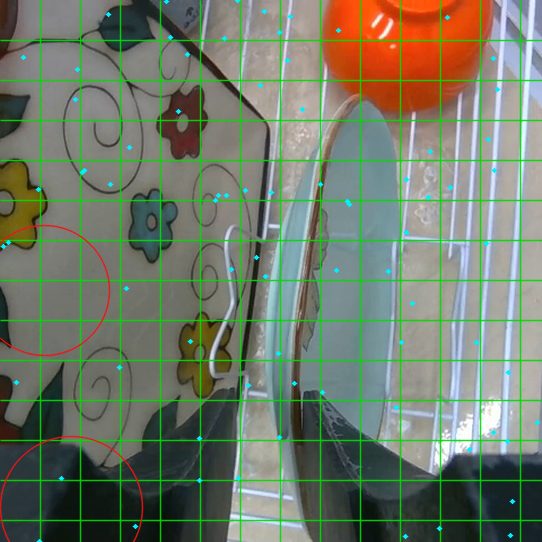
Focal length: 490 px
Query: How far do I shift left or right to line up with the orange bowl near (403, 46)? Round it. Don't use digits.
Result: right: three inches
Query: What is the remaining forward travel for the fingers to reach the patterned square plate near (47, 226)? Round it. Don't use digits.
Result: three inches
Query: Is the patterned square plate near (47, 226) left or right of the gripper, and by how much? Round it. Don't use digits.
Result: left: three inches
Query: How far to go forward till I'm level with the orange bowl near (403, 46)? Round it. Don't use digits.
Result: nine inches
